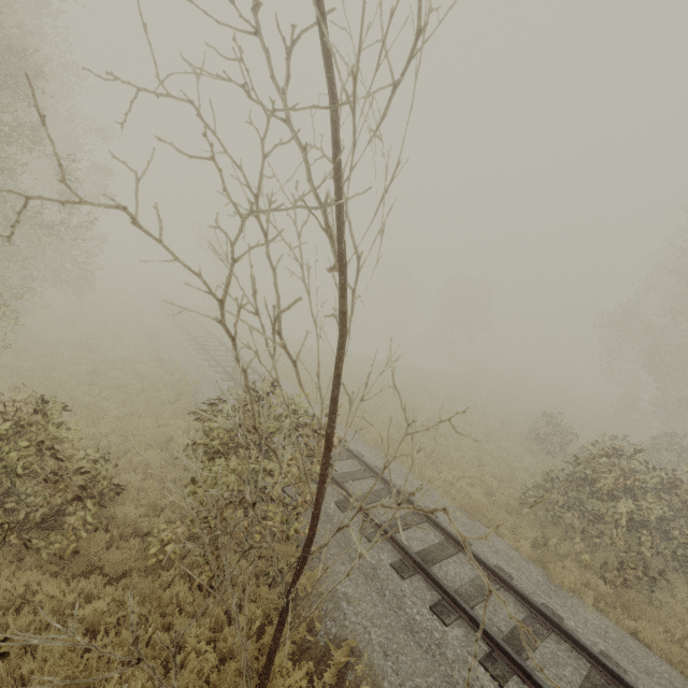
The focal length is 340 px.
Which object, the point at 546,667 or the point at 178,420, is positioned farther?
the point at 178,420

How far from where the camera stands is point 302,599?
6.34 m

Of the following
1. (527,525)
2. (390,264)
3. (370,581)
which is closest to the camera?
(370,581)

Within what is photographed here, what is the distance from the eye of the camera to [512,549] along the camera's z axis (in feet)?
29.4

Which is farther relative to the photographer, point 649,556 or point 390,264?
point 390,264

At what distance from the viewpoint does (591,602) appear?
7691 mm

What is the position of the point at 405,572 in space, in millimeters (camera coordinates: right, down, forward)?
(1249, 4617, 6953)

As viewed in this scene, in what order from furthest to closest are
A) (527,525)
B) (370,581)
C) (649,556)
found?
(527,525) → (649,556) → (370,581)

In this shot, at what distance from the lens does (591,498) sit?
378 inches

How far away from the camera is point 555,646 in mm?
6191

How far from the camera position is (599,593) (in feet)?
27.3

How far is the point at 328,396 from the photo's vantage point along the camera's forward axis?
659 inches

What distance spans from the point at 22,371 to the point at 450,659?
50.1 feet

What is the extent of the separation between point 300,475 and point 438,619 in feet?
11.5

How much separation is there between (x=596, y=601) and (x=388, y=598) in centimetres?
573

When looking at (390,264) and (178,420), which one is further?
(390,264)

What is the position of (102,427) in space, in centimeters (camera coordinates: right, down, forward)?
(-671, 232, 956)

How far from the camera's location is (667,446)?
1684cm

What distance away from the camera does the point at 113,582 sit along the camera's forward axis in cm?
605

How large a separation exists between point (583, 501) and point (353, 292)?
34.4ft

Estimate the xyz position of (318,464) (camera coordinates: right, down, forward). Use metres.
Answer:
(-0.55, 2.61, 7.42)
